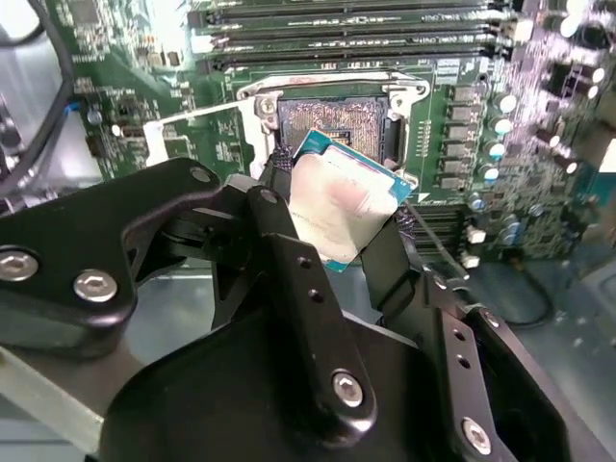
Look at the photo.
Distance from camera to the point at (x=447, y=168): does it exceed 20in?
No

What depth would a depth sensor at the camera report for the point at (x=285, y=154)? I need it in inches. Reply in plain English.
The scene depth at the point at (x=285, y=154) is 5.4in.

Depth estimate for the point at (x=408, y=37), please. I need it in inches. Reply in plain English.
The distance between the camera and the point at (x=408, y=37) comes out to 7.4in.

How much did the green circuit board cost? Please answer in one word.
Unknown

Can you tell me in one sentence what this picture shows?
A black robotic gripper holds a computer chip with a metal top near an open socket on a green circuit board.

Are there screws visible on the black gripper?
Yes, several silver screws are visible on its black parts.

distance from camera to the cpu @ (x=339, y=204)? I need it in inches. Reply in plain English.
The cpu @ (x=339, y=204) is at a depth of 5.8in.

